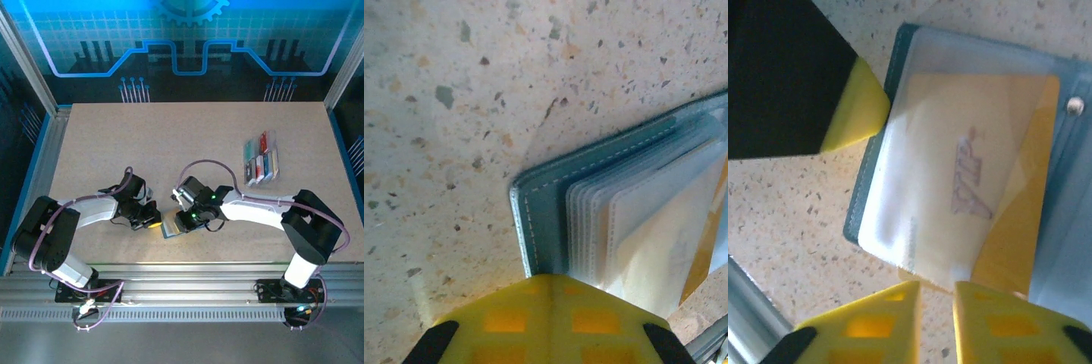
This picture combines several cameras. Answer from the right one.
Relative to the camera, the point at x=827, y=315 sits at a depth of 71 millimeters.
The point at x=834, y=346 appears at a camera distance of 59 millimeters.
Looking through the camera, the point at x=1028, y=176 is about 102 millimeters away.
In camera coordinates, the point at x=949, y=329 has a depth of 136 millimeters.
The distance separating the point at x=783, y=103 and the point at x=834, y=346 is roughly 69 millimeters.
